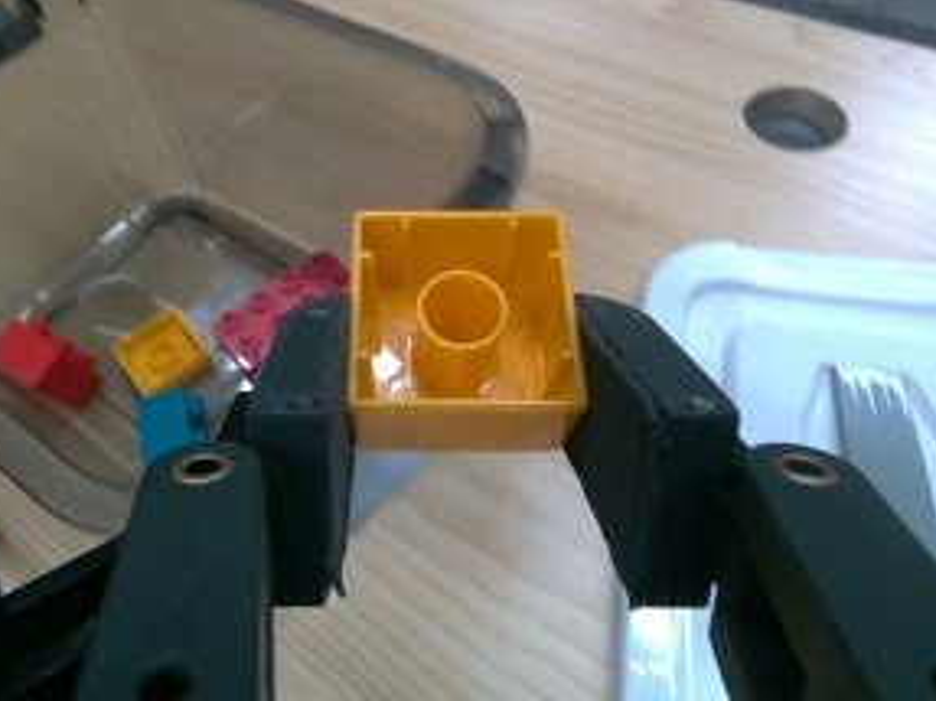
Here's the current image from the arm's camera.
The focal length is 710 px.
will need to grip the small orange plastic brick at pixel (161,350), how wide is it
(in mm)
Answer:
31 millimetres
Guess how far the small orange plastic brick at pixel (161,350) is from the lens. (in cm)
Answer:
30.6 centimetres
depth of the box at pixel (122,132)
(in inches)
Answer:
13.5 inches
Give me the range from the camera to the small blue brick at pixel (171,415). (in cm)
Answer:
28.0 centimetres
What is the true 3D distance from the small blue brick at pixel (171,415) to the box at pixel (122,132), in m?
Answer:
0.150 metres
